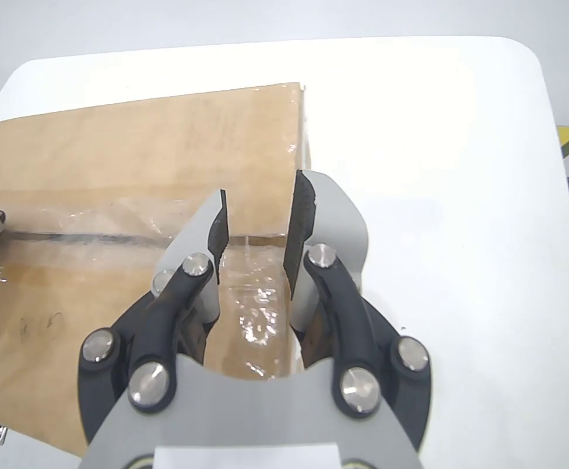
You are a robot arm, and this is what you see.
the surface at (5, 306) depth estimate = 17.6 cm
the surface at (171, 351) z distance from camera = 6.6 cm
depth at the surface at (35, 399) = 16.0 cm
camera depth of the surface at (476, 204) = 30.9 cm
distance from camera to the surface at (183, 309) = 7.6 cm
